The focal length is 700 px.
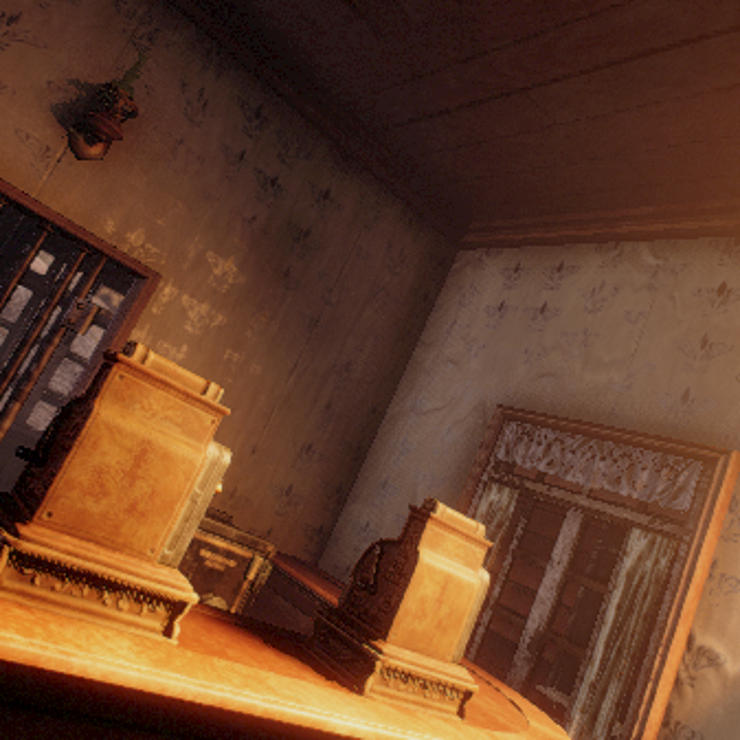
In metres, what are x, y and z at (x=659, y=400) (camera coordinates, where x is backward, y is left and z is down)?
(-3.88, -1.60, 0.16)

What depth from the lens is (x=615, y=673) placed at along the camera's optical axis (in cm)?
337

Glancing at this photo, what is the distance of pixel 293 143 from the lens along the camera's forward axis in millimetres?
4844

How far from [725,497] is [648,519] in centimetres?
39

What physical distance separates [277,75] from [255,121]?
1.11 ft

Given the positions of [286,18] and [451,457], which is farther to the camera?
[451,457]

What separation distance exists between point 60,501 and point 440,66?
11.0 ft

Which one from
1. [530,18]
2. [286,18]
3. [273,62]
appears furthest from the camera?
[273,62]

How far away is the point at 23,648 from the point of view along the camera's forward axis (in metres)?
1.33

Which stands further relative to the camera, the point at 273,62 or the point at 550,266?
the point at 550,266

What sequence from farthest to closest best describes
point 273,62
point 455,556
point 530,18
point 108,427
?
point 273,62 → point 530,18 → point 455,556 → point 108,427

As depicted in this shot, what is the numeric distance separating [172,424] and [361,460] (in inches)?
149

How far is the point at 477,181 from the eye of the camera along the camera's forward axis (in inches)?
199

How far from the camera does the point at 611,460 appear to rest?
3.87 m

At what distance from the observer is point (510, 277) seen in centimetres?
523

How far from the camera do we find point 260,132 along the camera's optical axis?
185 inches

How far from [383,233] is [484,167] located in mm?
948

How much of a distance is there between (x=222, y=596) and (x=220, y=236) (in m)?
2.23

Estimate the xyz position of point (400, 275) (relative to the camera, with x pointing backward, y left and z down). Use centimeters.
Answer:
(-552, -24, -76)

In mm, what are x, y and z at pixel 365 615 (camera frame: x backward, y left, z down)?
(-2342, 13, 793)

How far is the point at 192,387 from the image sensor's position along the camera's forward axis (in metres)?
1.81

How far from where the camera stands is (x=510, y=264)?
5.30m

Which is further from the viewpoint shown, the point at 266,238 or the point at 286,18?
the point at 266,238
